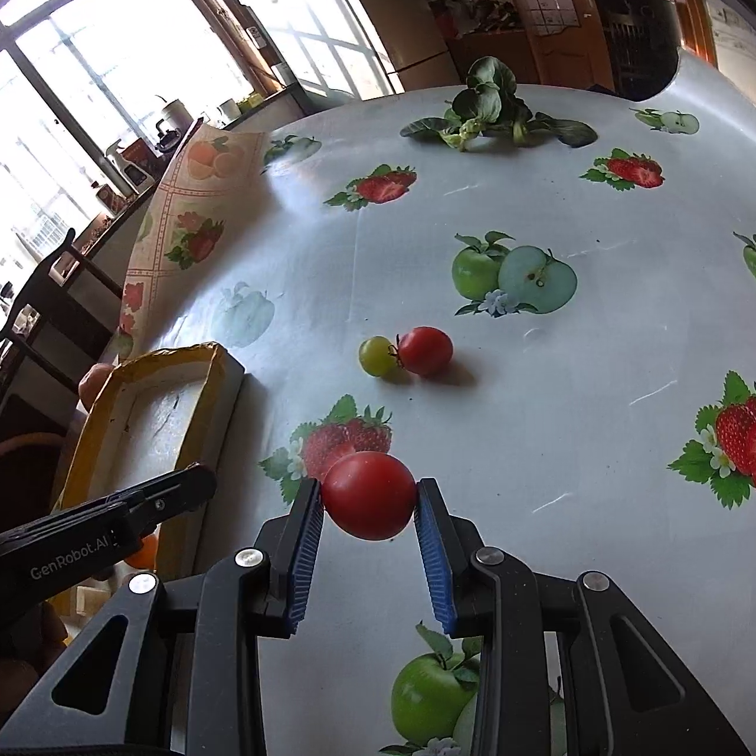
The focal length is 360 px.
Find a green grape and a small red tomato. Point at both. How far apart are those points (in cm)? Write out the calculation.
Green grape: at (377, 355), depth ≈ 23.3 cm
Small red tomato: at (425, 350), depth ≈ 21.3 cm
Gap in the image plane ≈ 2.8 cm
Depth gap = 23.3 − 21.3 = 2.0 cm
Distance = √(gap in the image plane² + depth gap²) = √(2.8² + 2.0²) = 3.4 cm
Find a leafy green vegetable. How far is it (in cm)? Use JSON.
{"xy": [486, 107], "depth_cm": 29.2}
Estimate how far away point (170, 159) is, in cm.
107.5
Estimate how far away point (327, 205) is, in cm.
34.0
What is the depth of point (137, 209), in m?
1.007
